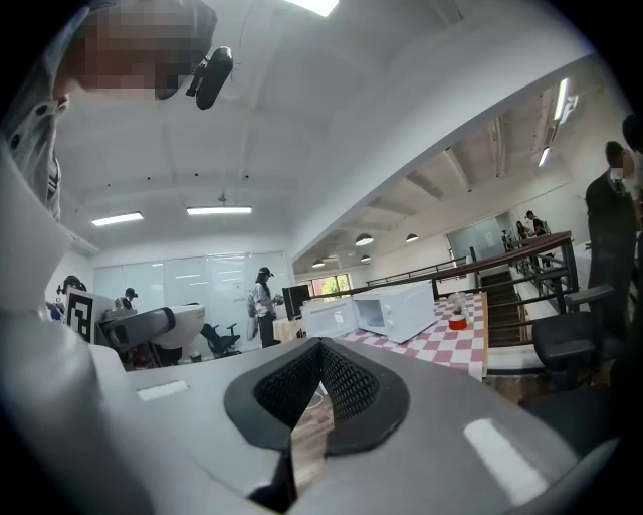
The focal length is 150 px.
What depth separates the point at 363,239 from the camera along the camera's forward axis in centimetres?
418.3

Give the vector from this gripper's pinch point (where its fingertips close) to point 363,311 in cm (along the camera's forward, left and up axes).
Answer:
(94.6, -30.3, -31.0)

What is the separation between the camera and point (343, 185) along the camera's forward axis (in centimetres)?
224.1

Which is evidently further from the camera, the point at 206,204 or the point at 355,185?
the point at 206,204

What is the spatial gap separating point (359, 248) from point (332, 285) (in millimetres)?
2281

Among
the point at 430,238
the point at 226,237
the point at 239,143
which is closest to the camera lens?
the point at 239,143

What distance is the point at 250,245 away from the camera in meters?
3.873

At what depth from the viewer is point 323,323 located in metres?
0.975

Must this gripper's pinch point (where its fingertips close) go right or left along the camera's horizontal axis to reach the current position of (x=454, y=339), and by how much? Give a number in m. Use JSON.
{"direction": "right", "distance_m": 0.573}

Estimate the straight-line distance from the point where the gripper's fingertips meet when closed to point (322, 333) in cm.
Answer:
94.8

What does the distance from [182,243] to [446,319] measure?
15.912 ft

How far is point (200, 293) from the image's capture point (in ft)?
9.733

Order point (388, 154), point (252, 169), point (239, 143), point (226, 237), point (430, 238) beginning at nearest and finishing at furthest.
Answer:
point (388, 154), point (239, 143), point (252, 169), point (226, 237), point (430, 238)

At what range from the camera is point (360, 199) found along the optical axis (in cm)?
198.2

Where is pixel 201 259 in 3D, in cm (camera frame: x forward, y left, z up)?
(316.7, 297.1, 5.5)

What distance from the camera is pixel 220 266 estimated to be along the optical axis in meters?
3.368

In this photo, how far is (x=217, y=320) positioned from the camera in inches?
117.42

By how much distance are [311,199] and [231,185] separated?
1.839 meters

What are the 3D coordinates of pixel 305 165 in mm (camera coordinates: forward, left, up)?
(3084, 368, 2157)

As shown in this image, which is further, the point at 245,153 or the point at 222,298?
the point at 222,298

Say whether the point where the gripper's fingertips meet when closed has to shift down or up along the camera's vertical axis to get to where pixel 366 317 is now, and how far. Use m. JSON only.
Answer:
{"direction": "down", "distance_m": 0.356}

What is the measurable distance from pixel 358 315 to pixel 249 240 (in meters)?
3.750

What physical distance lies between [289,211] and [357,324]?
3960mm

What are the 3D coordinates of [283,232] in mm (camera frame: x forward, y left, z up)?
(4401, 1144, 843)

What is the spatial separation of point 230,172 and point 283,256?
2516 millimetres

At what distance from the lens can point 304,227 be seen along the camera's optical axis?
3.541 m

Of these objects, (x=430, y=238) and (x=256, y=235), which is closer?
(x=256, y=235)
